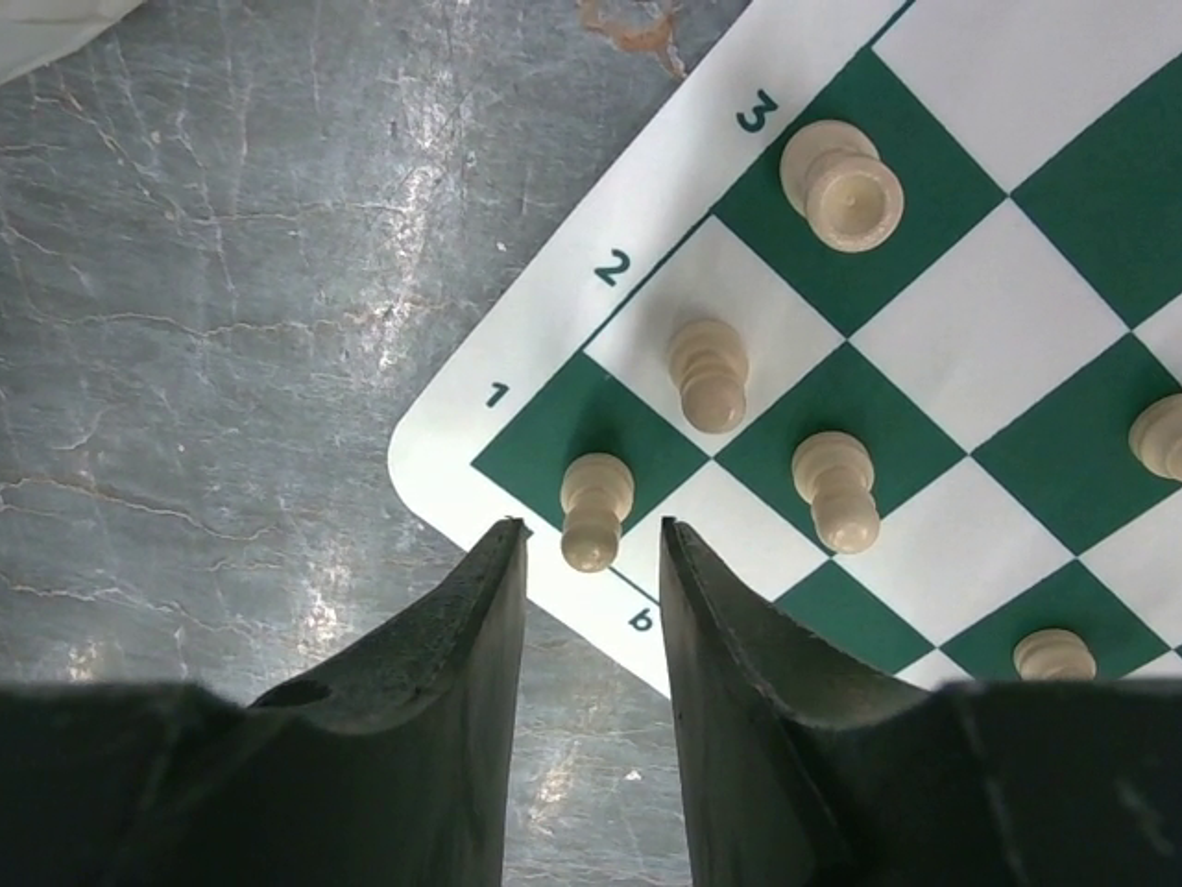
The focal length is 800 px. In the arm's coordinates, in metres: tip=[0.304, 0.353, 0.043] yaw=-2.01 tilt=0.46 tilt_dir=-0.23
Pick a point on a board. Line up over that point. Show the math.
Board: pixel (1136, 250)
Spot straight below the gripper: (593, 528)
Offset right in the picture: about 0.097 m
Offset up in the picture: about 0.050 m
Picture right, in the arm's axes = (cos(yaw), sin(yaw)) = (cos(-2.01), sin(-2.01)) = (-0.425, -0.905)
Picture up, in the arm's axes = (-sin(yaw), cos(yaw)) = (0.905, -0.425)
Move = offset right * picture right + offset up * picture up = 0.097 * (-0.425, -0.905) + 0.050 * (0.905, -0.425) = (0.004, -0.109) m
Target = tip + move = (0.304, 0.353) + (0.004, -0.109) = (0.308, 0.244) m
Distance to move = sqrt(0.004^2 + (-0.109)^2) = 0.109 m
Lined up already (within 0.02 m)? 0.109 >= 0.02, so no
